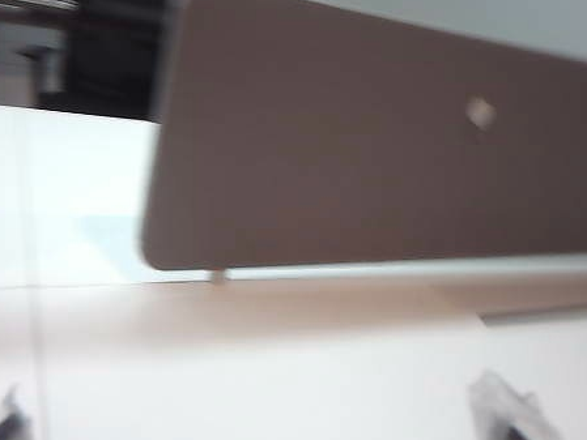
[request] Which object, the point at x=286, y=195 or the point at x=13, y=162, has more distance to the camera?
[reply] the point at x=13, y=162
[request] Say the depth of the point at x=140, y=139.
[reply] 120.9 centimetres
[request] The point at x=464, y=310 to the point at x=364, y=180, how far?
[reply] 22.4 centimetres
